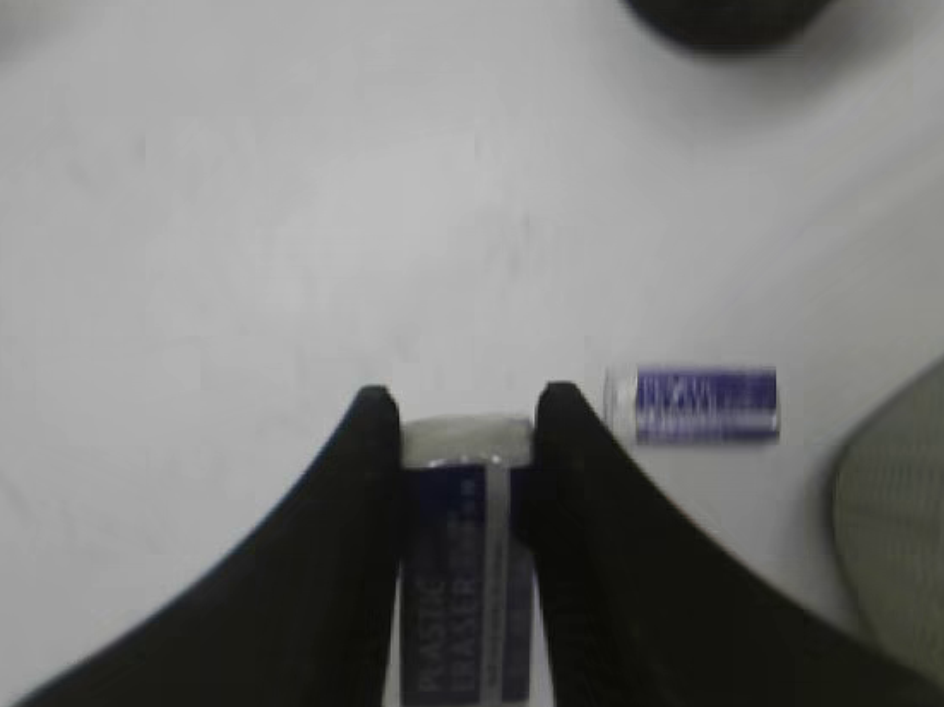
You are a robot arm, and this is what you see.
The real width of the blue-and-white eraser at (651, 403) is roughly 21 mm.
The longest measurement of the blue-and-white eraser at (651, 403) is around 49 mm.
